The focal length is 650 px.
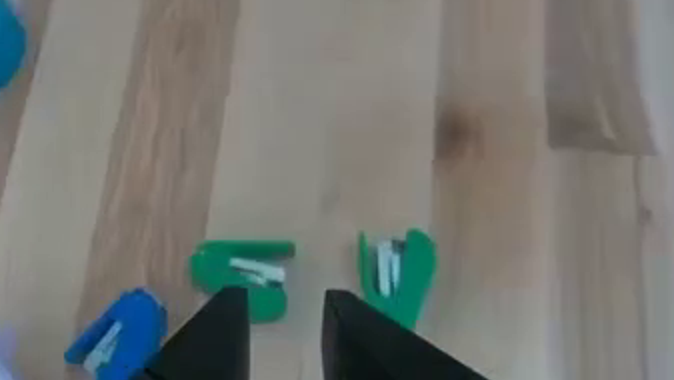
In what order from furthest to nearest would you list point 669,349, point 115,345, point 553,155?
point 553,155
point 669,349
point 115,345

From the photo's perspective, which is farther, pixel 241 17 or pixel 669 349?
pixel 241 17

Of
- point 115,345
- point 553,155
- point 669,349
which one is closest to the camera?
point 115,345

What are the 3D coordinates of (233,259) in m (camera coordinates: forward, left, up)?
(0.238, 0.039, -0.025)

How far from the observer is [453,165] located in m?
0.270

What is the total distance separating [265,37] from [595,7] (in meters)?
0.139

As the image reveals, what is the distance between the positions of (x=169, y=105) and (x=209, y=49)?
32 millimetres

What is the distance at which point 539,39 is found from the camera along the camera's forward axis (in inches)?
11.42

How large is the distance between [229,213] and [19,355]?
10.1 centimetres

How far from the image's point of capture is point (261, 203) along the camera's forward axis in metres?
0.262

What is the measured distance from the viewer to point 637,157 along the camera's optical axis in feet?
0.898

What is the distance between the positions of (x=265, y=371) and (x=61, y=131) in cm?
13.6

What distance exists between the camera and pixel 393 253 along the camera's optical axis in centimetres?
24.4

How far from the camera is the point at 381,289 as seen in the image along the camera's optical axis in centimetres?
24.0

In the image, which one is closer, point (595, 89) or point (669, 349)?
point (669, 349)

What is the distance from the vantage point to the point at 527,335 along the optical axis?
24.9 centimetres

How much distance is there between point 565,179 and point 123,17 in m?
0.201

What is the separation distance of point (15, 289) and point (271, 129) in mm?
125

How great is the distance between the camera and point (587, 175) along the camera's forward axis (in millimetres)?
271

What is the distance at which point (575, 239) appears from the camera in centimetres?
26.2

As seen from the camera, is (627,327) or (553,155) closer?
(627,327)

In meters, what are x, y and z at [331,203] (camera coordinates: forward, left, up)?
(0.263, 0.004, -0.005)

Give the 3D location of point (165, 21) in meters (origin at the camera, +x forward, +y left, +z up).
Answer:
(0.290, 0.079, 0.077)
